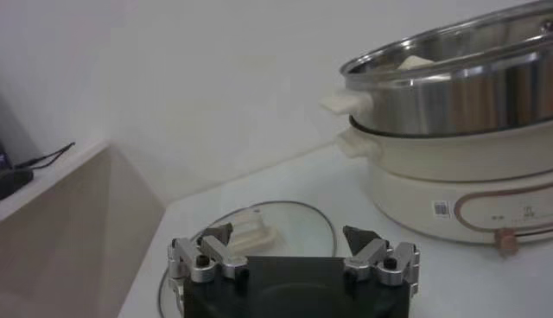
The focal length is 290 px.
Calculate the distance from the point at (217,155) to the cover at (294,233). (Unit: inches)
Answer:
13.0 in
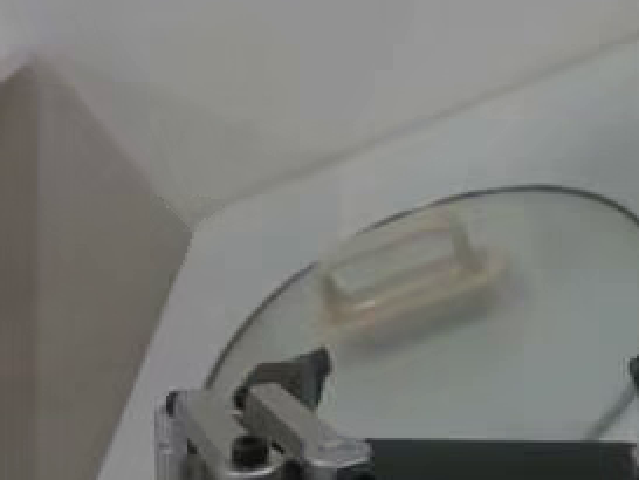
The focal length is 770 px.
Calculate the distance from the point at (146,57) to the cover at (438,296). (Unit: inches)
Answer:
15.6 in
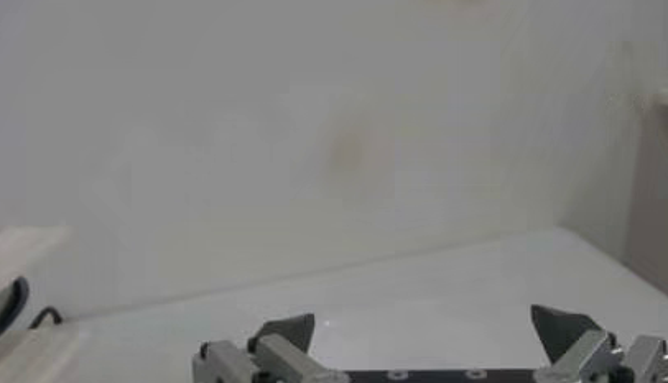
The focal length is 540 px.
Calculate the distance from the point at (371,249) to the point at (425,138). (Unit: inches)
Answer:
5.9 in
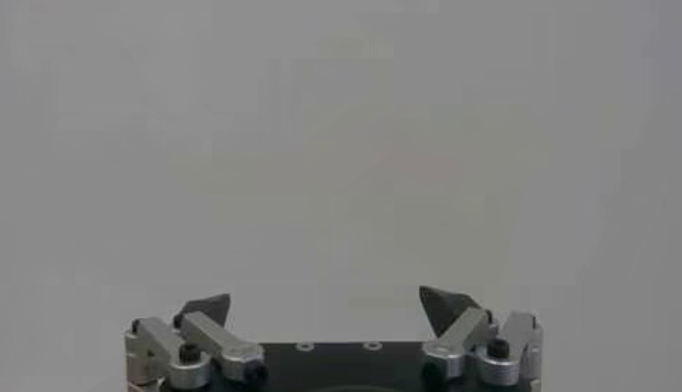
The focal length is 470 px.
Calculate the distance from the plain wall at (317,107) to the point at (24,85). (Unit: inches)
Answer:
17.5 in
